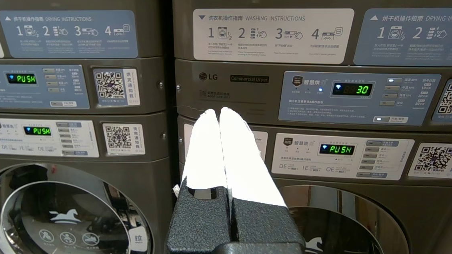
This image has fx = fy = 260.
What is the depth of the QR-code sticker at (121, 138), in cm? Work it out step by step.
True size: about 9.6 cm
Edges: (105, 139), (143, 138)
Size in pixels = sqrt((143 - 105)^2 + (139 - 138)^2) = 38 px
Distance from the camera = focal length * true size / size in pixels = 260 * 9.6 / 38 = 65.7 cm
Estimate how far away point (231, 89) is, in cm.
54.3
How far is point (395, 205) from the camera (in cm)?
62.2
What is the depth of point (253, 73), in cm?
51.9
